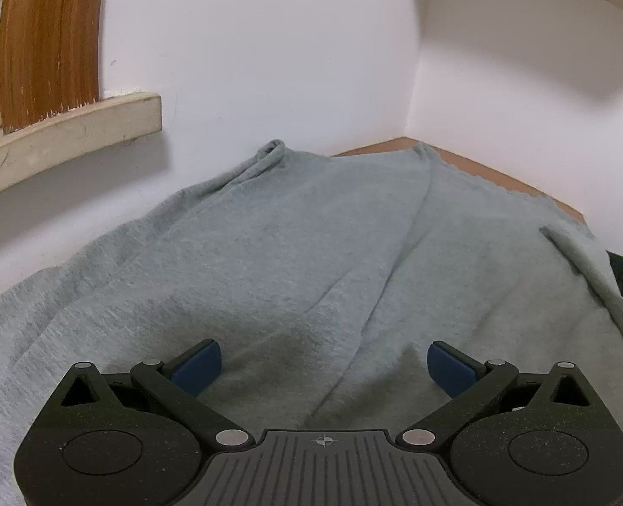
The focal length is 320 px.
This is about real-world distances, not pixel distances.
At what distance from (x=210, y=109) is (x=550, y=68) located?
0.571m

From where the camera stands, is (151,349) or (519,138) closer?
(151,349)

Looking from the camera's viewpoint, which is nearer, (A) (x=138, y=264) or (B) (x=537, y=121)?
(A) (x=138, y=264)

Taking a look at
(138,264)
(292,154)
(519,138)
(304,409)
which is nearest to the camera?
(304,409)

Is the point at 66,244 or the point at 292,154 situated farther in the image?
the point at 292,154

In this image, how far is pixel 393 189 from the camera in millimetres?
322

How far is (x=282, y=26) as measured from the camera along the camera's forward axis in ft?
0.846

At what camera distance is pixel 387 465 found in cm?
4.8

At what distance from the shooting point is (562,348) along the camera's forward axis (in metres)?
0.155

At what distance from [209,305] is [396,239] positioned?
0.497 feet

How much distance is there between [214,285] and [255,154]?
0.623 ft

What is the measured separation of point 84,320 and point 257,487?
0.147 metres

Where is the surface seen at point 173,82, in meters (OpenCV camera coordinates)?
(-0.112, -0.137, 0.208)

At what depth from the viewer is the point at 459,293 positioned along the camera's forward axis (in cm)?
19.6

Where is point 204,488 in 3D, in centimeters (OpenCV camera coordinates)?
(-1.9, 4.1, 4.1)

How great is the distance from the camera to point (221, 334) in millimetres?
148

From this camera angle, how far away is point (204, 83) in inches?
9.08

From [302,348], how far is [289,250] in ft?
0.263

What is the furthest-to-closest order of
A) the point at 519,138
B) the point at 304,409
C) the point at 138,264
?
the point at 519,138 > the point at 138,264 > the point at 304,409

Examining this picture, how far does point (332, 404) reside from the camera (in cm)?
12.7

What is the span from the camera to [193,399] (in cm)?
7.3

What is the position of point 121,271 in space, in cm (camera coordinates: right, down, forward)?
(-12.1, 1.1, 17.3)

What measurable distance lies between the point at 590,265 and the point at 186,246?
1.178 feet
